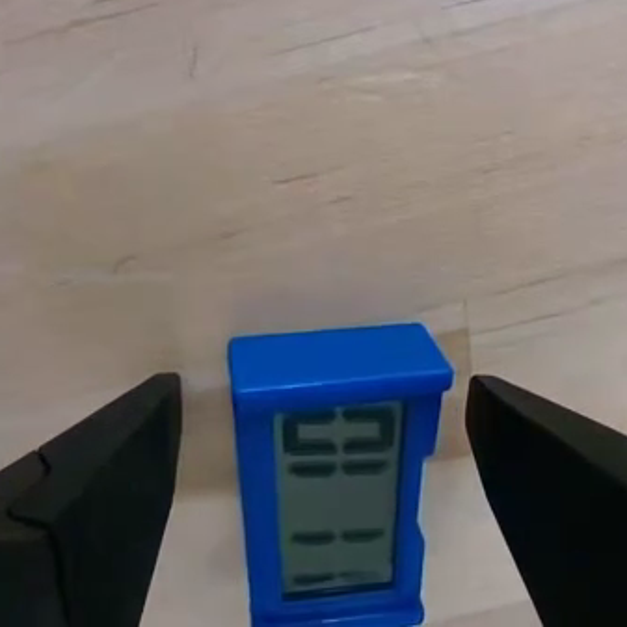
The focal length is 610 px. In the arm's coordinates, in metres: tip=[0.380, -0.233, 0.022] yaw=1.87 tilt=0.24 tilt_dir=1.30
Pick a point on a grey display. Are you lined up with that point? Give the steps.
Grey display: pixel (339, 469)
Going straight down, the gripper lands at: (322, 402)
Offset right in the image ≈ -0.001 m
Offset up in the image ≈ -0.005 m
Image right, in the arm's axes = (cos(yaw), sin(yaw)) = (cos(1.87), sin(1.87)) = (-0.295, 0.956)
Image up, in the arm's axes = (-sin(yaw), cos(yaw)) = (-0.956, -0.295)
Move = offset right × image right + offset up × image up = -0.001 × (-0.295, 0.956) + (-0.005) × (-0.956, -0.295) = (0.005, 0.001) m
Target = tip + move = (0.380, -0.233) + (0.005, 0.001) = (0.385, -0.232) m
Length of the move = √(0.005² + 0.001²) = 0.005 m
Lined up (within 0.02 m)? 0.005 < 0.02, so yes
